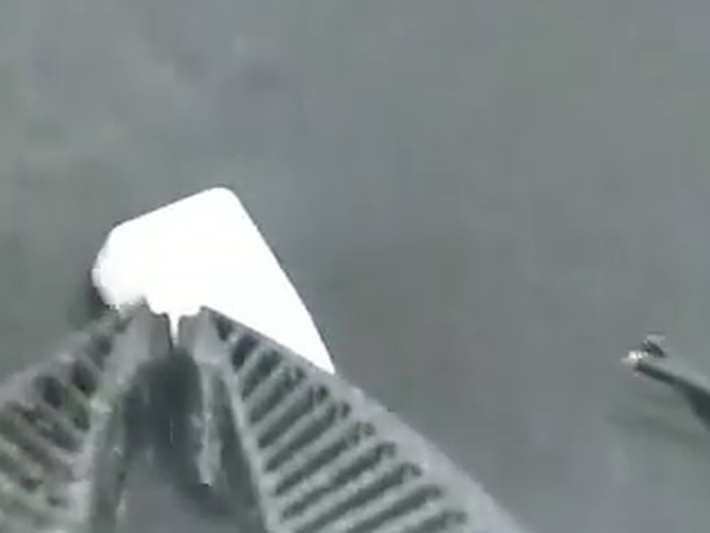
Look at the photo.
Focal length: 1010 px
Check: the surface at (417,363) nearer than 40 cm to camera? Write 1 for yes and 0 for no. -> 1
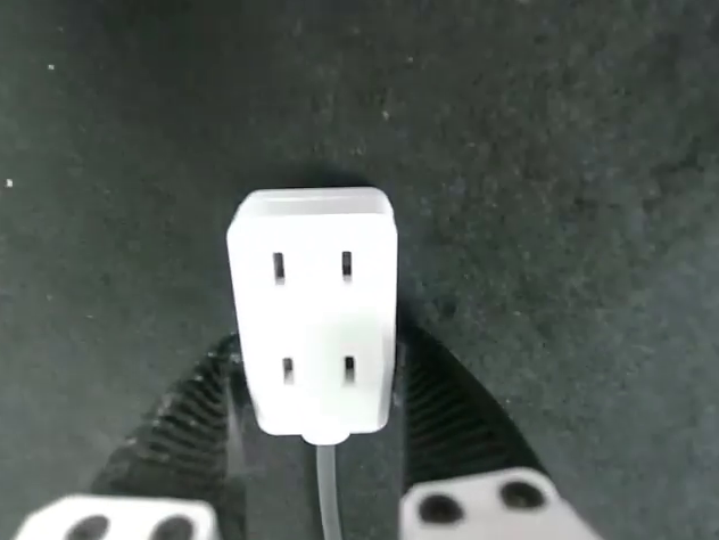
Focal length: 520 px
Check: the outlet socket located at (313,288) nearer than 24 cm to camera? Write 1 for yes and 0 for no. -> 1
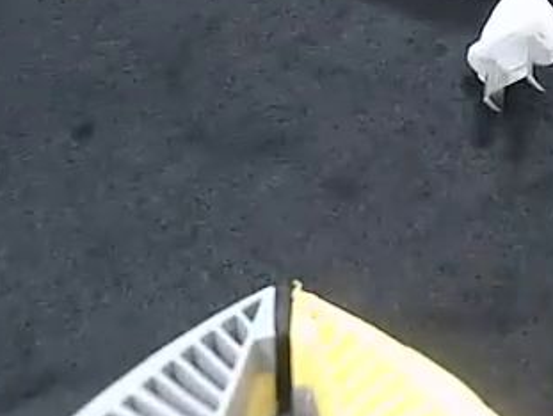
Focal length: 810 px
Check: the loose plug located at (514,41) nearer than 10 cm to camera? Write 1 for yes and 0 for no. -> 0
